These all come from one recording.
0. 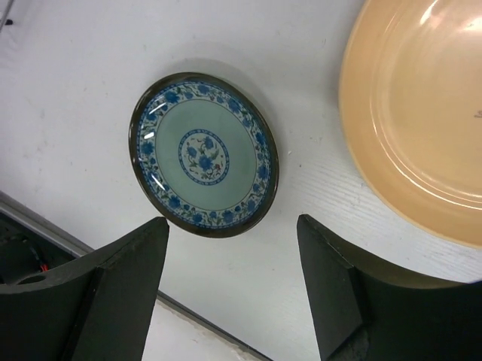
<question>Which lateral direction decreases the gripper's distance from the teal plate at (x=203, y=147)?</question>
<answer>left</answer>
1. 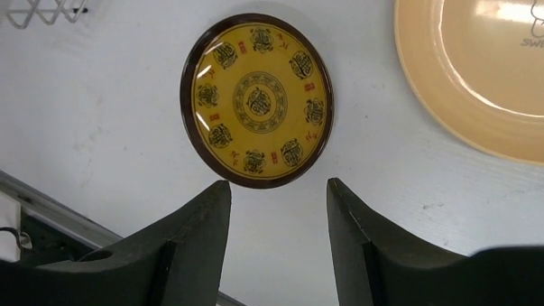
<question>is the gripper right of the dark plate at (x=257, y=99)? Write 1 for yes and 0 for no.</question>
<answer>1</answer>
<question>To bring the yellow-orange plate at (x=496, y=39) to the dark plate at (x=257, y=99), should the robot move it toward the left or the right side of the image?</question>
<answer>left</answer>
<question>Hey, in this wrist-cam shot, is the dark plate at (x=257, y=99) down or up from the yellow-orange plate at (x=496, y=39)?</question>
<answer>down</answer>
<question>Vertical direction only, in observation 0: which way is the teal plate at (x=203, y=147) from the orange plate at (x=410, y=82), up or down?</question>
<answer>down</answer>
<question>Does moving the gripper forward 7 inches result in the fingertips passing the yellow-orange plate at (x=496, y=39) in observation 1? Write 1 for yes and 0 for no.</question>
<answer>1</answer>
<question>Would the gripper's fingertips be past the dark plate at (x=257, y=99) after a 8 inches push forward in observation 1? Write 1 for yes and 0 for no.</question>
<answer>1</answer>
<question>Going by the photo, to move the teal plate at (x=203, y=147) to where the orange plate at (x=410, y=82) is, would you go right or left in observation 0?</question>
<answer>right</answer>
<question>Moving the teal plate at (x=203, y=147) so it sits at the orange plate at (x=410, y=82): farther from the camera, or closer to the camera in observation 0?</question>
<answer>closer</answer>
